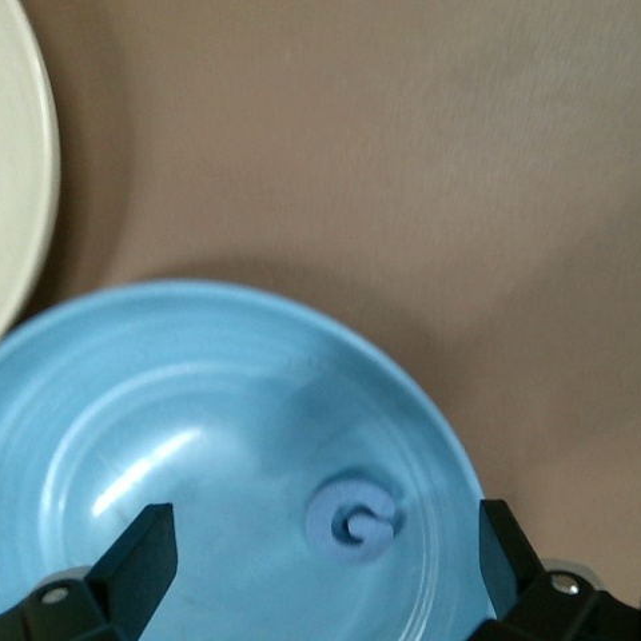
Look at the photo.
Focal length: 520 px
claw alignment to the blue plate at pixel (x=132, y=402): Left: 7.2 cm and up: 2.8 cm.
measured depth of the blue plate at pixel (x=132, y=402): 18.7 cm.
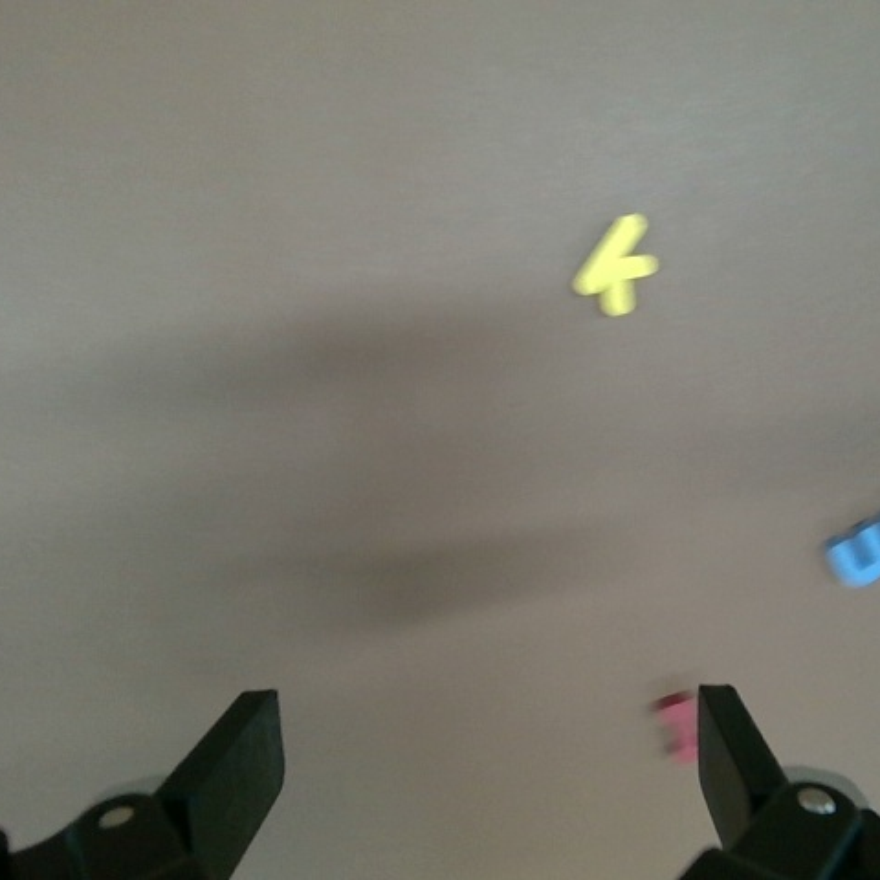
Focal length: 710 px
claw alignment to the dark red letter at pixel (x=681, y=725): Right: 7.8 cm and down: 8.4 cm.
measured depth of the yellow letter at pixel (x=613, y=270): 26.5 cm.
